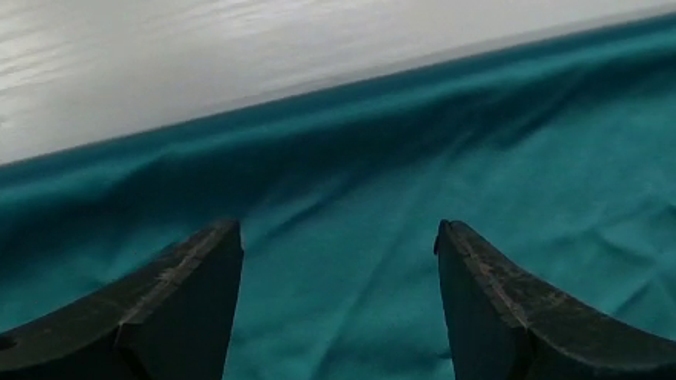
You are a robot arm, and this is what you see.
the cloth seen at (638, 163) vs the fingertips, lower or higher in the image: Higher.
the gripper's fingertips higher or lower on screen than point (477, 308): Higher.
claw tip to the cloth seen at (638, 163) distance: 197 millimetres.
